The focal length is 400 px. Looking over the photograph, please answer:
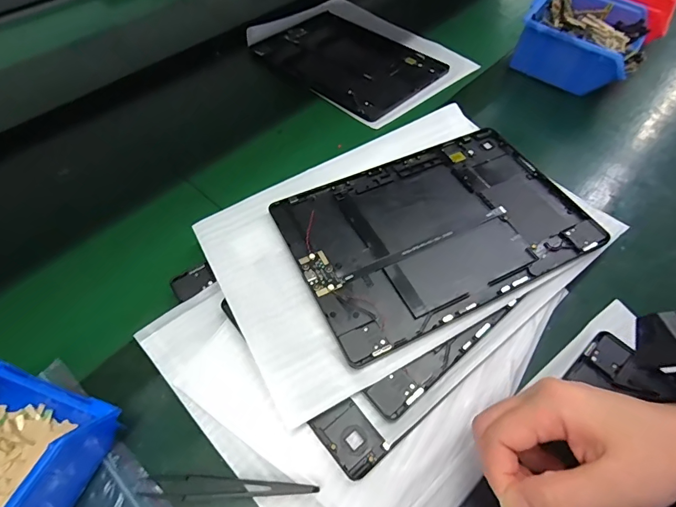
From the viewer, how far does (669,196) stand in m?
0.412

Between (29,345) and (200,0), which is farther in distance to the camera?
(200,0)

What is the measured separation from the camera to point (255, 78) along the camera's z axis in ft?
1.915

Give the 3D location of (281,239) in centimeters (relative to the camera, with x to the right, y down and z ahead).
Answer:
(-4.6, -1.1, 33.1)

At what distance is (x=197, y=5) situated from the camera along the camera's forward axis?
0.746m

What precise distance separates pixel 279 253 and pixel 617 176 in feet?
1.217

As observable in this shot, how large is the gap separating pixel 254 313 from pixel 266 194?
0.420 ft

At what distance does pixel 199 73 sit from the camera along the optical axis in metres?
0.575

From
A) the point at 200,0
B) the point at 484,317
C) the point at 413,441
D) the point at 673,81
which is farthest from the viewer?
the point at 200,0

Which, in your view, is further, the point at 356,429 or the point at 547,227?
the point at 547,227

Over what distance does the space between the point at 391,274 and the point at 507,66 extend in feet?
1.325

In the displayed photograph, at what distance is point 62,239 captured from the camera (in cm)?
45.4

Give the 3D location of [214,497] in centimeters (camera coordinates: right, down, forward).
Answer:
(-7.7, 15.3, 25.3)

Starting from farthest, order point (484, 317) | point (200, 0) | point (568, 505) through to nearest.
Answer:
1. point (200, 0)
2. point (484, 317)
3. point (568, 505)

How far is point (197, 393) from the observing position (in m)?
0.279

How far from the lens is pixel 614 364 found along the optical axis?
0.304 metres

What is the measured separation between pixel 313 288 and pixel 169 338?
11.4cm

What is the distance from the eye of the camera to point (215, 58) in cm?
59.0

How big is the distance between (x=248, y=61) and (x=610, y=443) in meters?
0.609

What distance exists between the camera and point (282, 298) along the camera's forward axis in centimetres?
30.1

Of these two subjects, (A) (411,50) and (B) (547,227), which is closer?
(B) (547,227)

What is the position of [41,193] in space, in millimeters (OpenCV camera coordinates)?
(-337, -68, 462)

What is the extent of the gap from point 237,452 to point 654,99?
0.605 m
